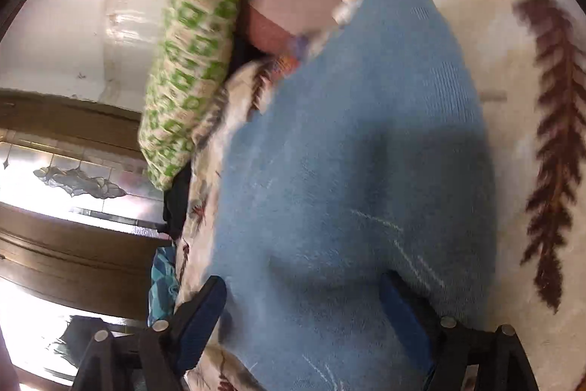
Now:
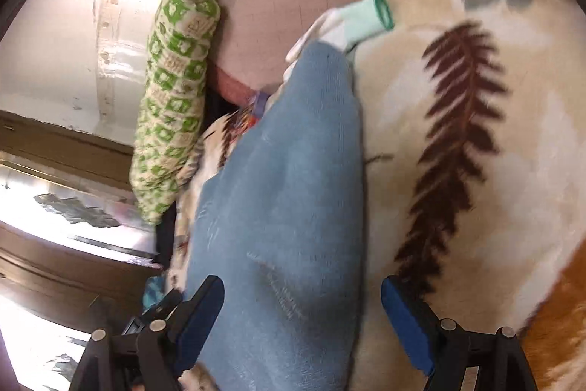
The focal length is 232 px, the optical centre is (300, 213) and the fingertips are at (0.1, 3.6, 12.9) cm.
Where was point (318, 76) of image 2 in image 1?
[403, 3]
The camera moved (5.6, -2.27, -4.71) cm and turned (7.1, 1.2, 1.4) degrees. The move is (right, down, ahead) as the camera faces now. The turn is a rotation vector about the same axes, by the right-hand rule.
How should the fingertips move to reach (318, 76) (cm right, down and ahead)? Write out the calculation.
Same point in image 1: (403, 3)
Lens distortion: too large to triangulate
Depth ≈ 17.1 cm
Right of the camera ≈ 1.5 cm
Down from the camera ≈ -11.6 cm
Offset = (right, down, depth) - fingertips = (1.5, -11.6, 17.1) - (0.1, 3.6, 12.9) = (1.4, -15.2, 4.2) cm
Would the fingertips close on that exact spot? no
